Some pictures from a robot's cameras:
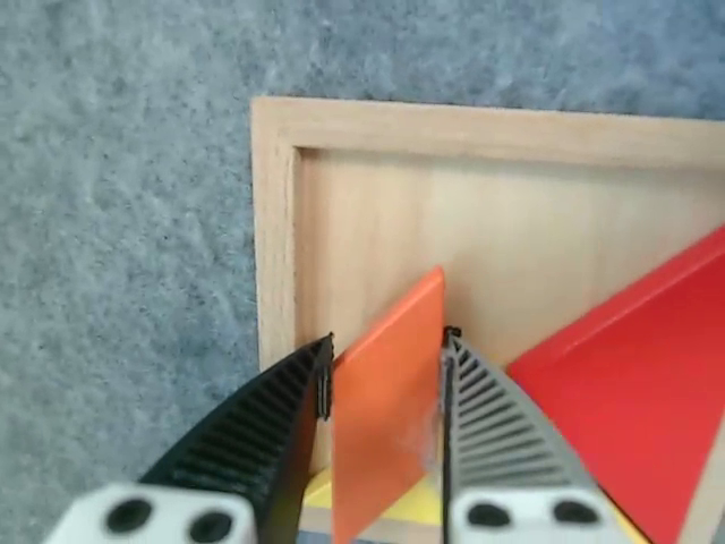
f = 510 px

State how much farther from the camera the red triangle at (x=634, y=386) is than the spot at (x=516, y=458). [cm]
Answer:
I'd say 3.4 cm.
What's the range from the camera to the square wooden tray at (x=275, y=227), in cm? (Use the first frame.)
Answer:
Around 11.8 cm.
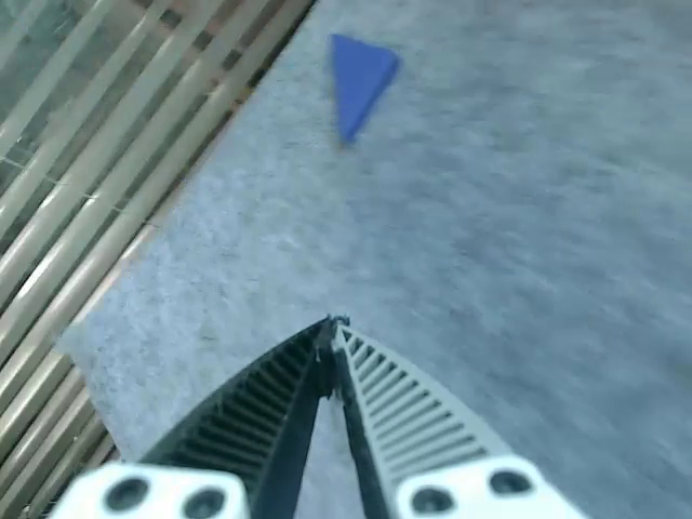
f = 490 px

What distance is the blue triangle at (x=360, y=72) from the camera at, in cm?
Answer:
Roughly 26.4 cm from the viewpoint.
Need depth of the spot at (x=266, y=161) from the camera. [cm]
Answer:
I'd estimate 28.5 cm.
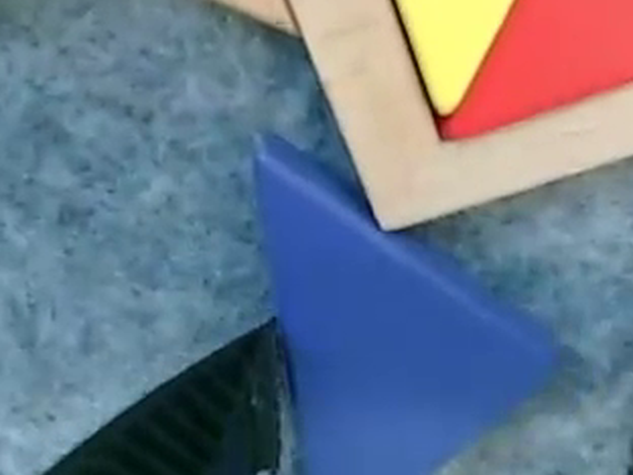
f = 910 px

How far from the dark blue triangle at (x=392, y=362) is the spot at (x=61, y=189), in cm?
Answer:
Straight line: 4.8 cm.
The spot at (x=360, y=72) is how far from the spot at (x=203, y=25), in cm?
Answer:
Roughly 2.1 cm in a straight line.
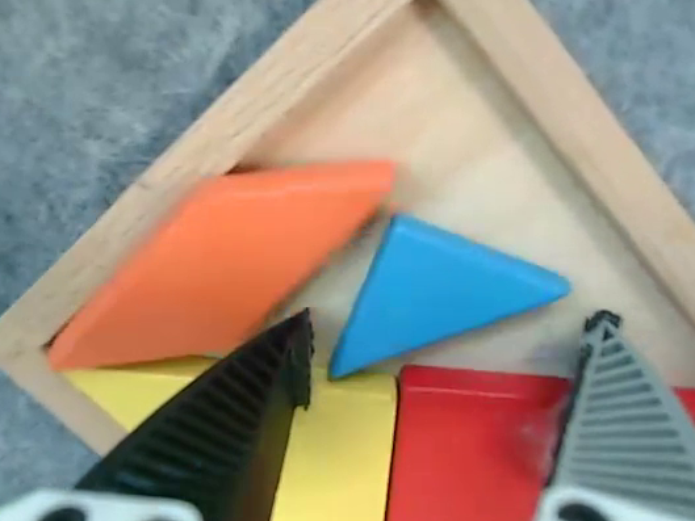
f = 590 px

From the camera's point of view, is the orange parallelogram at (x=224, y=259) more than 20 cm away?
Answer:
no
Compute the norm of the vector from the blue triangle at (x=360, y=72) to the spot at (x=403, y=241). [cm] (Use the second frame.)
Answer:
Close to 10.4 cm.
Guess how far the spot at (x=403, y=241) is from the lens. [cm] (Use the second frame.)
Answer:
About 22.1 cm.
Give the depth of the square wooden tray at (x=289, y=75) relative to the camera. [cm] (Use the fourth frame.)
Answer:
It's about 9.6 cm away.
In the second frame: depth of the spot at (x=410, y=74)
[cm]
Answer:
Roughly 24.6 cm.
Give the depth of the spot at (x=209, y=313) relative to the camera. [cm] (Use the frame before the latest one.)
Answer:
Somewhere near 12.6 cm.
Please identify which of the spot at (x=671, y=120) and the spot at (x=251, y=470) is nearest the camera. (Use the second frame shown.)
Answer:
The spot at (x=251, y=470).
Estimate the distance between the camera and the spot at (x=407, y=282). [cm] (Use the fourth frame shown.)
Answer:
10.8 cm.
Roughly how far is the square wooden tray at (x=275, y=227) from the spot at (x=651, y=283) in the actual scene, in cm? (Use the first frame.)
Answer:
The distance is about 8.5 cm.
